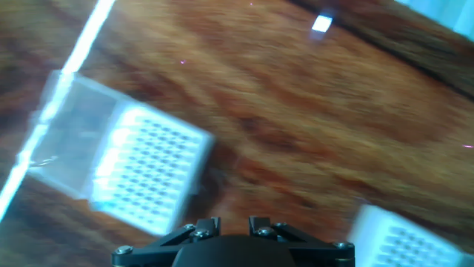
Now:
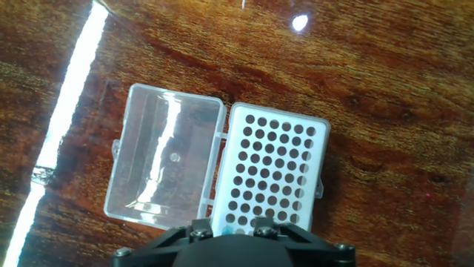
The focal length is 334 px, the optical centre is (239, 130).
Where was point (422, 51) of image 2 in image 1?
[313, 95]
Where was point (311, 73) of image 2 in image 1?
[216, 92]
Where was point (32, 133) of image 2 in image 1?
out of view
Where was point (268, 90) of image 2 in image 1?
[177, 98]
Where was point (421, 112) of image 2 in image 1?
[302, 145]
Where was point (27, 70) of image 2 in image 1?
out of view
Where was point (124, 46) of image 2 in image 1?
[65, 36]
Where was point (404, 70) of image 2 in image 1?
[295, 106]
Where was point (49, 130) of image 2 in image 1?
out of view
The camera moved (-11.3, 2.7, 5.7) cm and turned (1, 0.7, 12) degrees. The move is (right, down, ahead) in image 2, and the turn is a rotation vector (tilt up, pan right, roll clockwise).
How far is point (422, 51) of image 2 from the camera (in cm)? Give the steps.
Match in image 1: (313, 95)
Lens distortion: small
Corrected for the turn = (313, 95) rotated by (-1, -0.7, -12) degrees = (300, 87)
Shift in x = 300 - 422 = -122 px
Pixels from centre = 300 - 239 = 61 px
Depth = (focal length × move right - pixels from centre × move ahead) / shift = (334 × (-11.3) - 61 × 5.7) / (-122) = (-3774.2 - 347.7) / (-122) = -4121.9 / (-122) = 33.8 cm
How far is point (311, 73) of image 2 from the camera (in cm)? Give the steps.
Match in image 1: (216, 92)
Lens distortion: small
Corrected for the turn = (216, 92) rotated by (-1, -0.7, -12) degrees = (205, 104)
Shift in x = 205 - 311 = -106 px
Pixels from centre = 205 - 239 = -34 px
Depth = (focal length × move right - pixels from centre × move ahead) / shift = (334 × (-11.3) - (-34) × 5.7) / (-106) = (-3774.2 - (-193.8)) / (-106) = -3580.4 / (-106) = 33.8 cm
